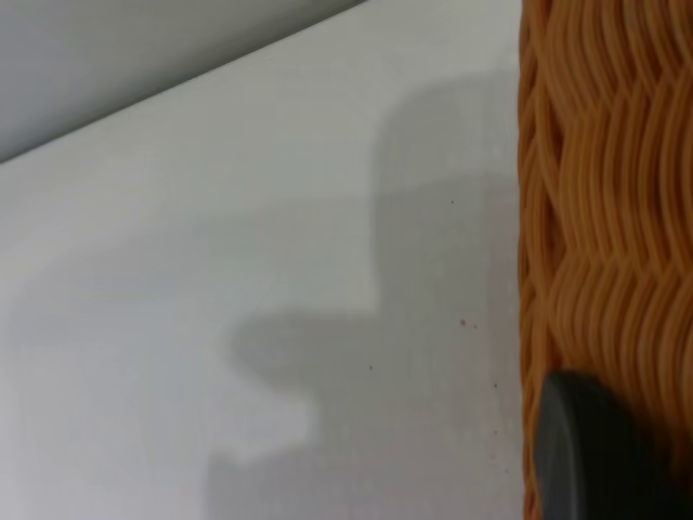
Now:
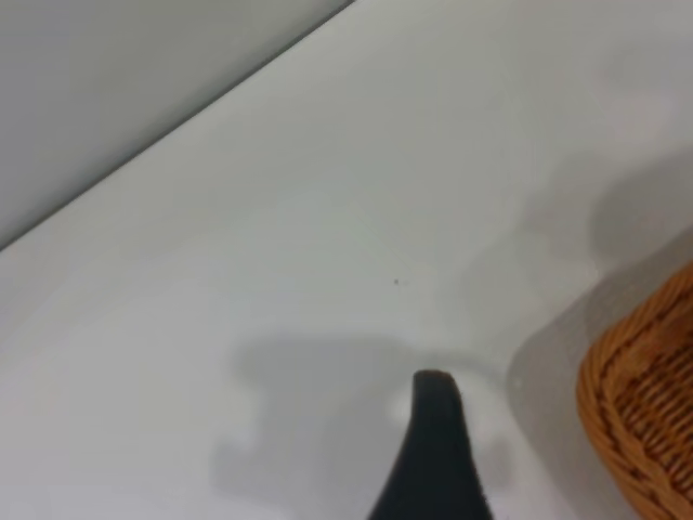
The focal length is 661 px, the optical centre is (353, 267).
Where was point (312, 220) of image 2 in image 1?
[368, 210]
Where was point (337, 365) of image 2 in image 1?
[361, 405]
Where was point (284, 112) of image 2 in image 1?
[362, 67]
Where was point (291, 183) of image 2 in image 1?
[352, 158]
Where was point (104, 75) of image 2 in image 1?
out of view
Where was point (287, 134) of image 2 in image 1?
[360, 96]
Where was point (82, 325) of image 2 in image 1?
[49, 280]
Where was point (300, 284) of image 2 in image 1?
[336, 288]
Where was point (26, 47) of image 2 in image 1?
out of view
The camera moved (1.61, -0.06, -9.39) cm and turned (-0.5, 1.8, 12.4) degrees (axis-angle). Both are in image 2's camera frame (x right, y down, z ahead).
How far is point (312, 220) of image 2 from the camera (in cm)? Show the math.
Match in image 1: (368, 210)
Lens distortion: small
Corrected for the turn = (368, 210) rotated by (0.5, -1.8, -12.4) degrees = (334, 205)
Parallax in x = 334 - 312 = 22 px
Pixels from centre = 334 - 353 = -19 px
Depth = (focal length · move right - pixels from centre · move ahead) / parallax = (661 · 1.61 - (-19) · (-9.39)) / 22 = (1064.21 - 178.41) / 22 = 885.8 / 22 = 40.3 cm
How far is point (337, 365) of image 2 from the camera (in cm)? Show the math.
Match in image 1: (361, 405)
Lens distortion: small
Corrected for the turn = (361, 405) rotated by (0.5, -1.8, -12.4) degrees = (369, 396)
Parallax in x = 369 - 337 = 32 px
Pixels from centre = 369 - 353 = 16 px
Depth = (focal length · move right - pixels from centre · move ahead) / parallax = (661 · 1.61 - 16 · (-9.39)) / 32 = (1064.21 - (-150.24)) / 32 = 1214.45 / 32 = 38.0 cm
